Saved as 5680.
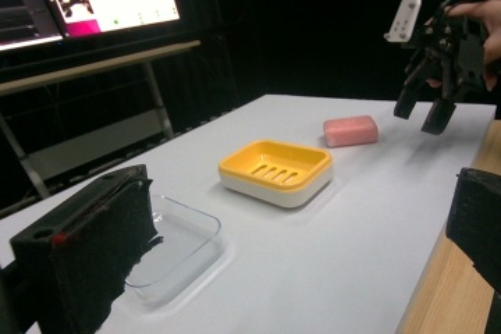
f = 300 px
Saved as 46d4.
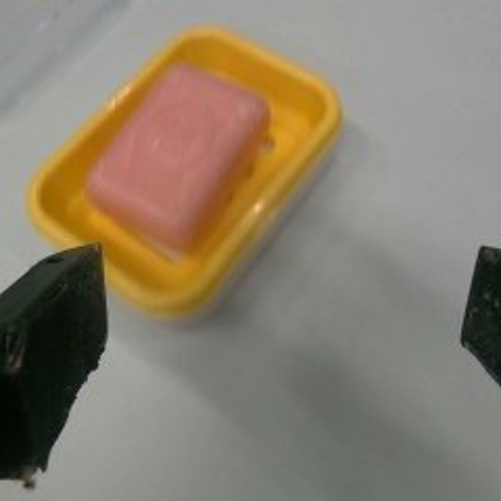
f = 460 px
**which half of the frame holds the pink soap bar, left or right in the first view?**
Right.

